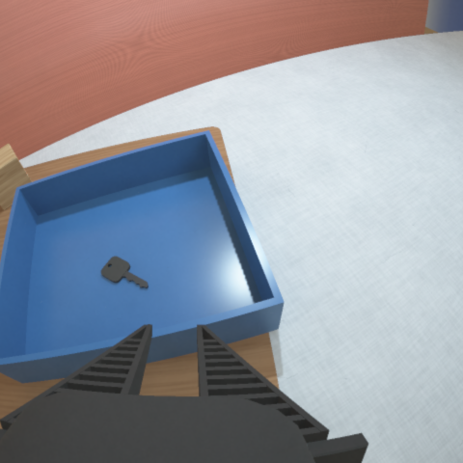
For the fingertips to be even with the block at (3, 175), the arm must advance 7.9 inches.
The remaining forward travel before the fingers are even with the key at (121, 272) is 4.7 inches.
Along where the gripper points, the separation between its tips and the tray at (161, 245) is 5.5 inches.
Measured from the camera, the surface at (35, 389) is 9.1 inches away.
